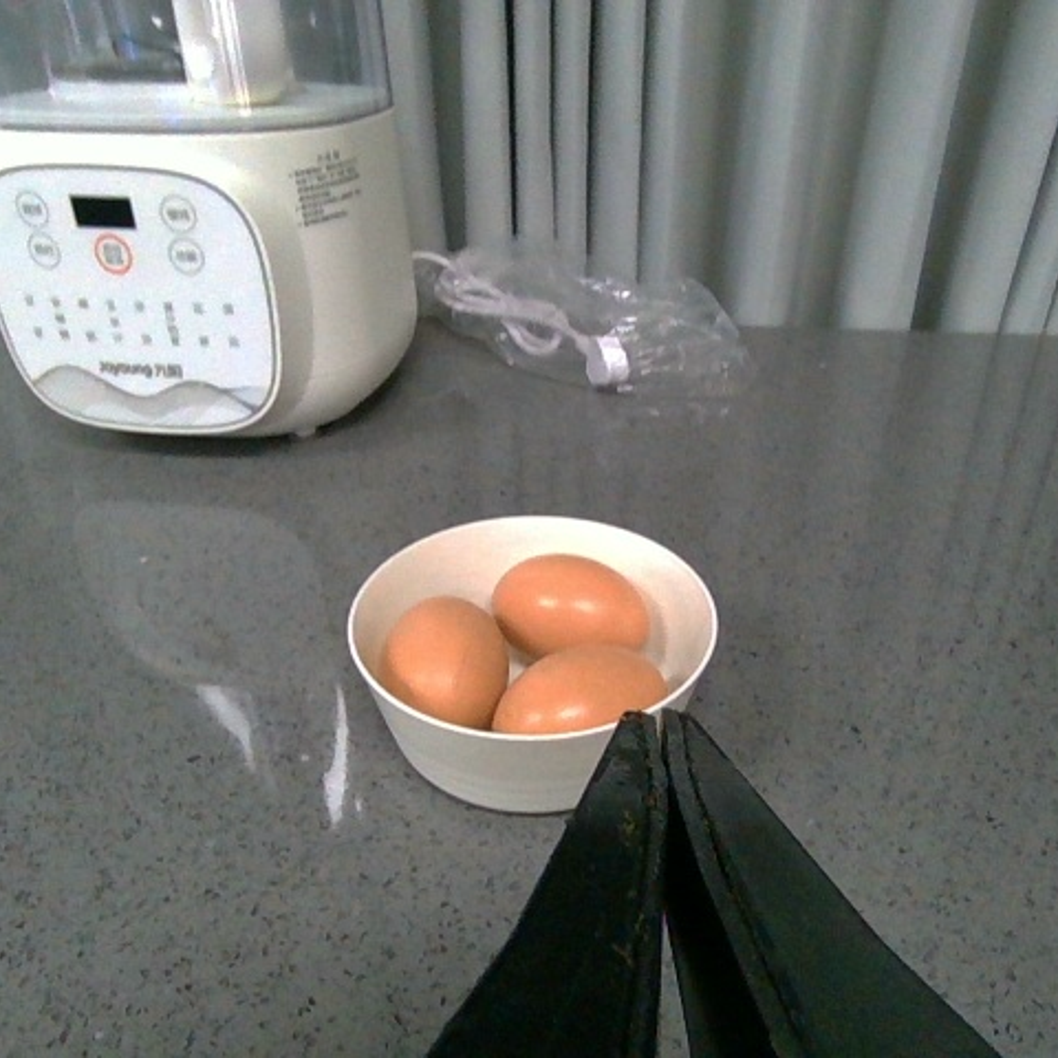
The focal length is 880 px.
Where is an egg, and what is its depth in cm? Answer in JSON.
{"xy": [578, 688], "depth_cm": 25.7}
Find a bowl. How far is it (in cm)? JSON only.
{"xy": [510, 772], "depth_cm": 24.8}
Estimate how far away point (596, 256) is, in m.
0.678
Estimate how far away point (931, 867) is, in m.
0.256
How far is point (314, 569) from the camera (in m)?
0.390
